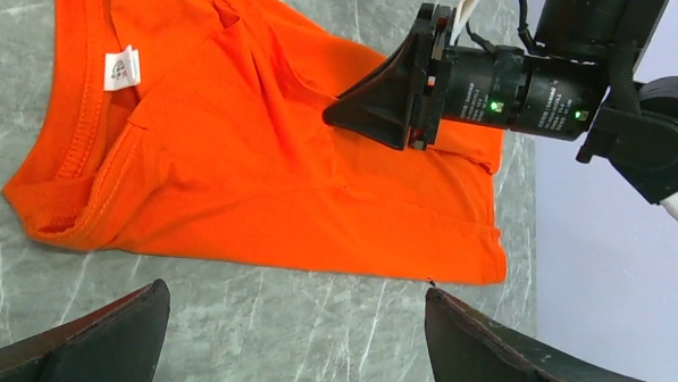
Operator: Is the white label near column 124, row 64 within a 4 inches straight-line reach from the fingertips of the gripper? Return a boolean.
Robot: false
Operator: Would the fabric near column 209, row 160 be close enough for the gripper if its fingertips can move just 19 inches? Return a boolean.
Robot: true
